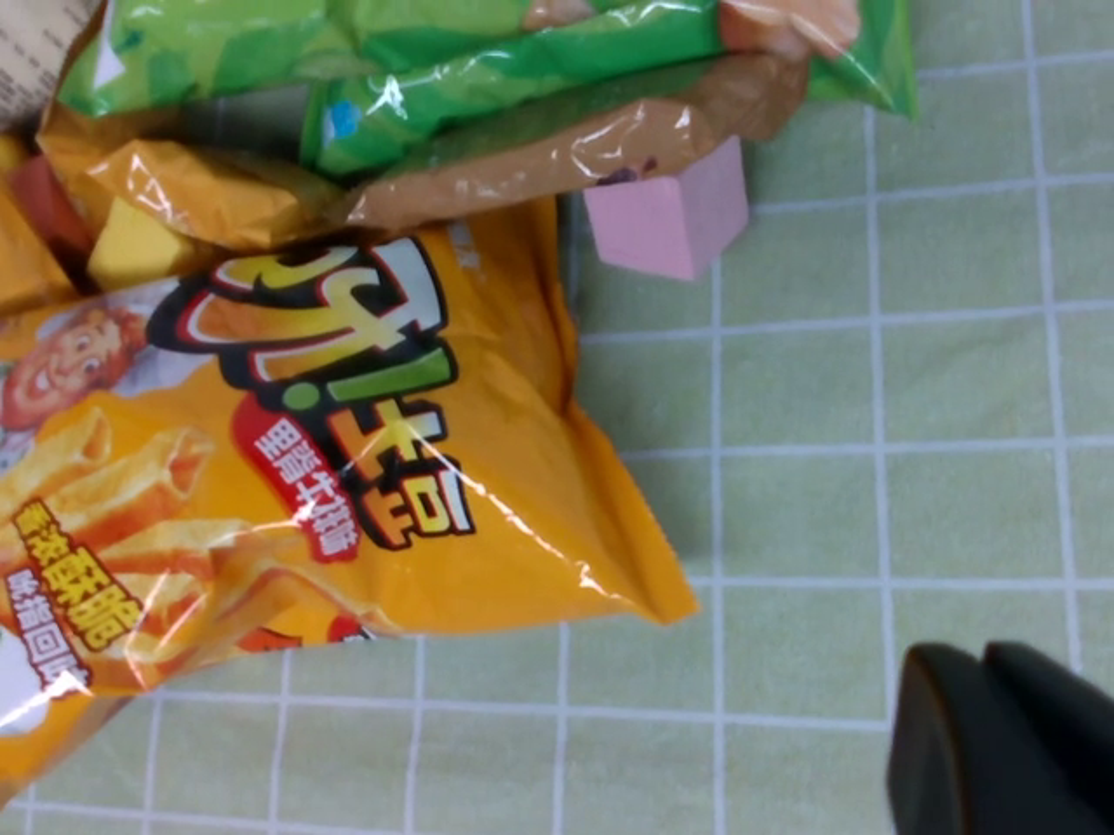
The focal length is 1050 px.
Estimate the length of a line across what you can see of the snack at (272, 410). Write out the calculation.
Real size ~ 12.1 cm
Edge pixels: (234, 261), (333, 640)
Size in the image = sqrt((333 - 234)**2 + (640 - 261)**2) = 392 px
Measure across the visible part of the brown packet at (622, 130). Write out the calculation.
Real size ~ 13.7 cm
Edge pixels: (355, 190), (805, 90)
Size in the image = sqrt((805 - 355)**2 + (190 - 90)**2) = 461 px
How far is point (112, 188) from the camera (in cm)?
33.7
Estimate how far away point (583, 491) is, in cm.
29.4
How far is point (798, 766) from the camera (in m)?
0.305
